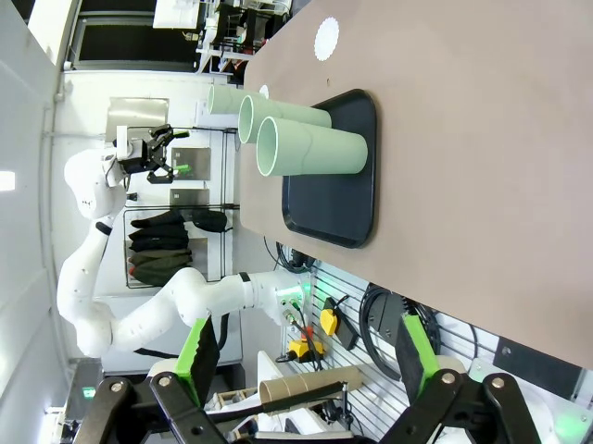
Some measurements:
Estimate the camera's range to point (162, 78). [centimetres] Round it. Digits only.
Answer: 387
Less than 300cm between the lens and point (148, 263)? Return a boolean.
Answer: false
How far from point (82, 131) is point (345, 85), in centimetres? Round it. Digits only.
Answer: 429
